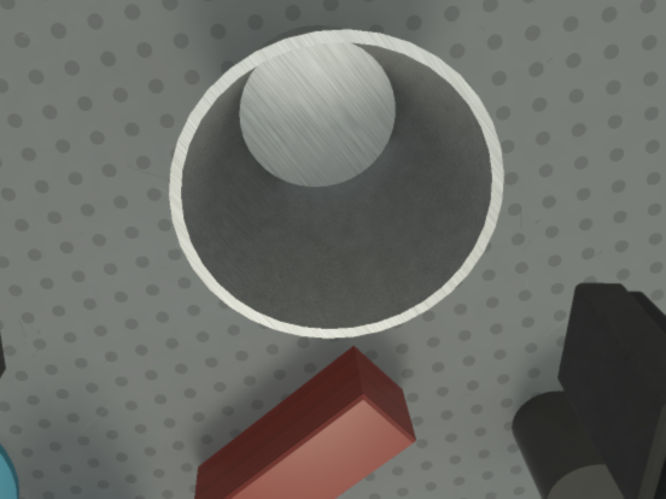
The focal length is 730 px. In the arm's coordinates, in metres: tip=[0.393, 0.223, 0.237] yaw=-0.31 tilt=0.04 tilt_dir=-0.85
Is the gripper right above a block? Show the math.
Block: at (315, 438)
Spot straight below the gripper: (271, 74)
Gap right in the image ~ 0.018 m
Gap up in the image ~ -0.133 m
Image right, in the arm's axes = (cos(yaw), sin(yaw)) = (cos(-0.31), sin(-0.31)) = (0.952, -0.305)
Image up, in the arm's axes = (-sin(yaw), cos(yaw)) = (0.305, 0.952)
Move = gap right * image right + gap up * image up = 0.018 * (0.952, -0.305) + (-0.133) * (0.305, 0.952) = (-0.023, -0.132) m
Target = tip + move = (0.393, 0.223) + (-0.023, -0.132) = (0.370, 0.091) m
Length of the move = sqrt((-0.023)**2 + (-0.132)**2) = 0.134 m
Lined up (within 0.02 m)? 0.134 >= 0.02, so no
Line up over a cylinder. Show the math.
Cylinder: at (560, 451)
Spot straight below the gripper: (271, 74)
Gap right in the image ~ 0.114 m
Gap up in the image ~ -0.141 m
Image right, in the arm's axes = (cos(yaw), sin(yaw)) = (cos(-0.31), sin(-0.31)) = (0.952, -0.305)
Image up, in the arm's axes = (-sin(yaw), cos(yaw)) = (0.305, 0.952)
Move = gap right * image right + gap up * image up = 0.114 * (0.952, -0.305) + (-0.141) * (0.305, 0.952) = (0.066, -0.169) m
Target = tip + move = (0.393, 0.223) + (0.066, -0.169) = (0.459, 0.054) m
Length of the move = sqrt(0.066**2 + (-0.169)**2) = 0.181 m
Lined up to begin with (within 0.02 m)? 0.181 >= 0.02, so no
